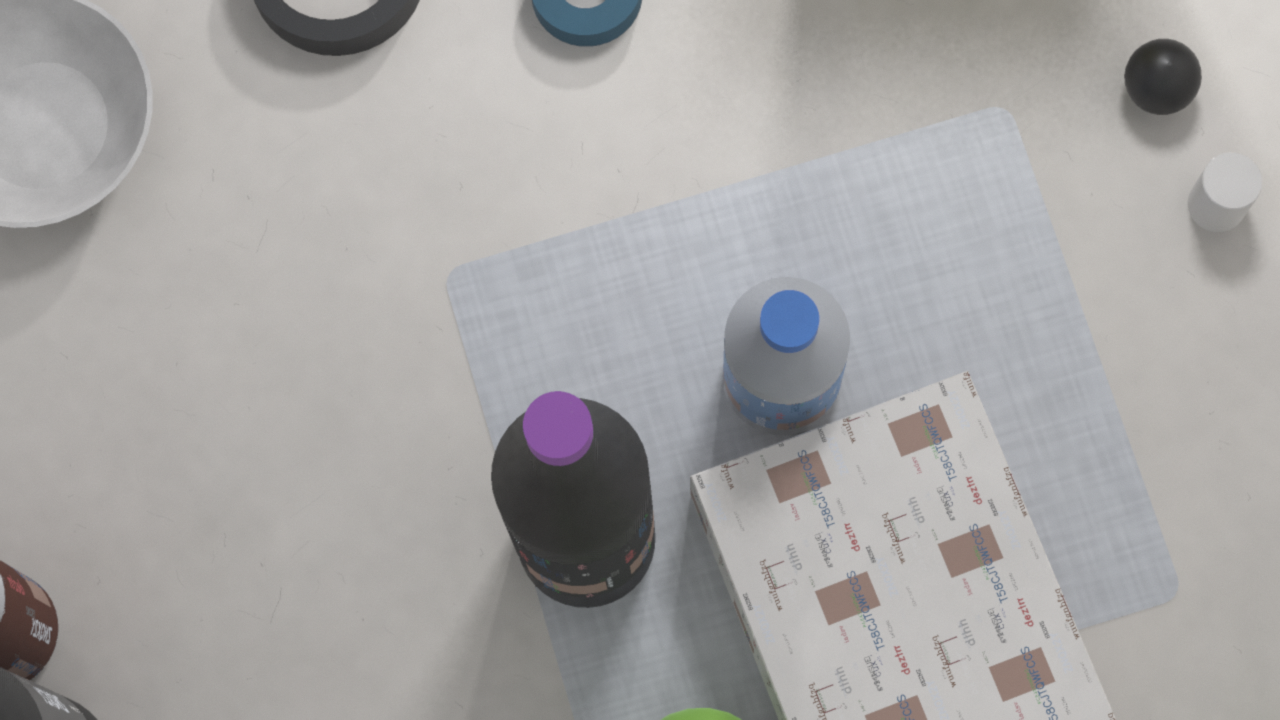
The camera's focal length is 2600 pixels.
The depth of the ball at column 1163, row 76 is 1.44 m.
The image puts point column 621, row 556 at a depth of 1.29 m.
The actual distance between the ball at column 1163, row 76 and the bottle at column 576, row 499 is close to 0.46 m.
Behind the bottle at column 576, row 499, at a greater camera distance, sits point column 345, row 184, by 0.28 m.
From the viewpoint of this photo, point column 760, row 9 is 1.50 m away.
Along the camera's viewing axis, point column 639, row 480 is 1.23 m out.
